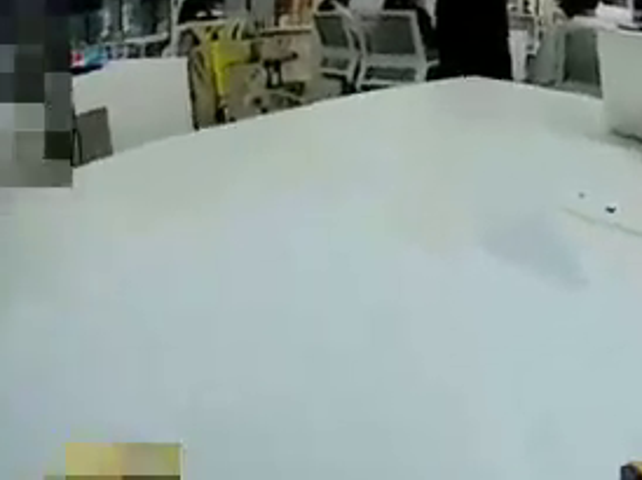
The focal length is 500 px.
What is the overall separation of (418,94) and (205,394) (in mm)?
705

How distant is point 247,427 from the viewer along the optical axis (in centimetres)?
18.5

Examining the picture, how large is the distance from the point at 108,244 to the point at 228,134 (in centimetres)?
30.5

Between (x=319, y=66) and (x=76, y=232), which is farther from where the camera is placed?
(x=319, y=66)

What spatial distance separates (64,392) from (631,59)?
0.652 meters

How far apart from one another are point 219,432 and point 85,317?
0.128m

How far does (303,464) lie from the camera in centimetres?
16.6

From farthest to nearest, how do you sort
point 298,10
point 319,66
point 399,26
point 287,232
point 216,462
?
point 298,10 > point 319,66 > point 399,26 > point 287,232 > point 216,462

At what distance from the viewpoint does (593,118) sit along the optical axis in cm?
64.6

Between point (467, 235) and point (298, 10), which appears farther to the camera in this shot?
point (298, 10)

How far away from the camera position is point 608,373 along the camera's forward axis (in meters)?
0.189

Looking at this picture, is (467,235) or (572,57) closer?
(467,235)

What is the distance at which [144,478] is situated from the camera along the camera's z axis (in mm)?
88

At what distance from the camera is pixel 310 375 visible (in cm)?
21.1

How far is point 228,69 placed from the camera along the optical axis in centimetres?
250.8

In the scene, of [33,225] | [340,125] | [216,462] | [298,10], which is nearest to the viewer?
[216,462]

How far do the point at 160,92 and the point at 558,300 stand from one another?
75.90 inches

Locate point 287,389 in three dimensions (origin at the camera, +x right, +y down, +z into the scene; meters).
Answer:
(-0.015, 0.064, 0.204)

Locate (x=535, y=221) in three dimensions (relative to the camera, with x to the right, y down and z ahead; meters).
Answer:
(0.155, -0.014, 0.336)

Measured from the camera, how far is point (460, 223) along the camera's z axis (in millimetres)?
338

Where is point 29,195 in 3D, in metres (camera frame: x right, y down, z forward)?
(-0.325, -0.049, 0.476)

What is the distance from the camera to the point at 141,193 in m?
0.440

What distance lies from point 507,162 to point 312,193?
0.649 ft
